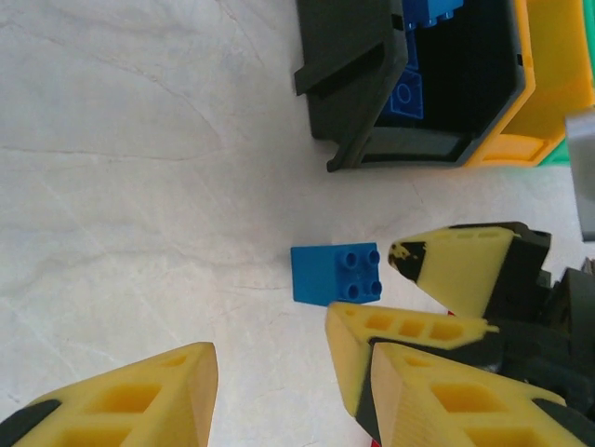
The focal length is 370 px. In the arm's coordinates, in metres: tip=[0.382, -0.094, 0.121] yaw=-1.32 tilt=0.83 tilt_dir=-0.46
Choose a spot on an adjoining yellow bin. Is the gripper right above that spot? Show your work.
Adjoining yellow bin: pixel (527, 139)
Going straight down, the gripper lands at: (171, 323)
Error right in the image ≈ 0.259 m
Error up in the image ≈ 0.129 m
Image right, in the arm's axes = (cos(yaw), sin(yaw)) = (cos(-1.32), sin(-1.32)) = (0.248, -0.969)
Image up, in the arm's axes = (-sin(yaw), cos(yaw)) = (0.969, 0.248)
Move = error right · image right + error up · image up = 0.259 · (0.248, -0.969) + 0.129 · (0.969, 0.248) = (0.189, -0.219) m
New position = tip + move = (0.382, -0.094) + (0.189, -0.219) = (0.571, -0.313) m
Length of the move = √(0.189² + (-0.219)²) = 0.289 m
Lined up (within 0.02 m)? 0.289 ≥ 0.02, so no
